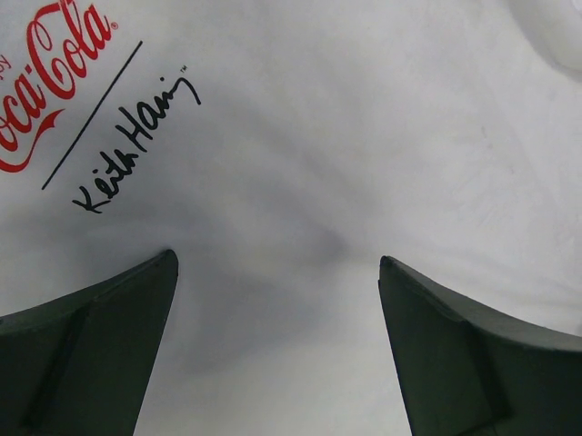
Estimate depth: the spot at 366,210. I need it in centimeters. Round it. Its depth is about 19 centimeters.
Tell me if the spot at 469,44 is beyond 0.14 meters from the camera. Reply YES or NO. YES
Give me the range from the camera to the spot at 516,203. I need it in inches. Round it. Depth: 10 inches.
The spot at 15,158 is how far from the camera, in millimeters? That's 119 millimeters.
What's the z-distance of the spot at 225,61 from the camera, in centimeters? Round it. About 14 centimeters.
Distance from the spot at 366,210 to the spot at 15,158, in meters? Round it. About 0.16 meters apart.
